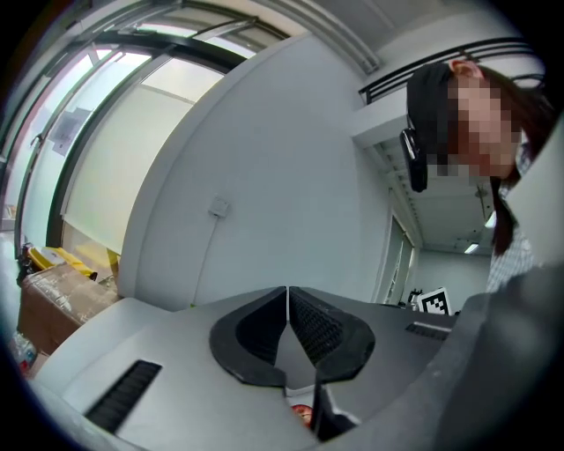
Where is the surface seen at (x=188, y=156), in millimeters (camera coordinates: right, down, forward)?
(-431, -305, 487)

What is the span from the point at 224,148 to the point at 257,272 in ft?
2.138

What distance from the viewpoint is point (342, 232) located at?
100.5cm

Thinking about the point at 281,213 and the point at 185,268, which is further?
the point at 281,213

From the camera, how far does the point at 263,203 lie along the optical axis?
67.8 cm

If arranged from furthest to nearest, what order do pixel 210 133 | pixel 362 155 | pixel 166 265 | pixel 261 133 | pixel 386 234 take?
pixel 386 234 > pixel 362 155 > pixel 261 133 > pixel 210 133 > pixel 166 265

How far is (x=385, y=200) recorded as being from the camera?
1.513 metres

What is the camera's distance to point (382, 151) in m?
1.245

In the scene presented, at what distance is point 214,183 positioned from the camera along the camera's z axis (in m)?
0.556

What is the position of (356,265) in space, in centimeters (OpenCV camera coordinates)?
(69.1, 39.9, 114.3)

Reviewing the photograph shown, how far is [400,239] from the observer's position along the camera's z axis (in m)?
2.520

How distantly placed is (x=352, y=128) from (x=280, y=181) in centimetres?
113.0

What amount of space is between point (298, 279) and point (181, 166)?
2.869 feet

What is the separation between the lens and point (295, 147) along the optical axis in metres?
0.773

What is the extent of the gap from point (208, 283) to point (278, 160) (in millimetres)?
733

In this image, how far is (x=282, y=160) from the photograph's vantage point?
72.8cm

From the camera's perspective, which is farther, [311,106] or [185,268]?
[311,106]
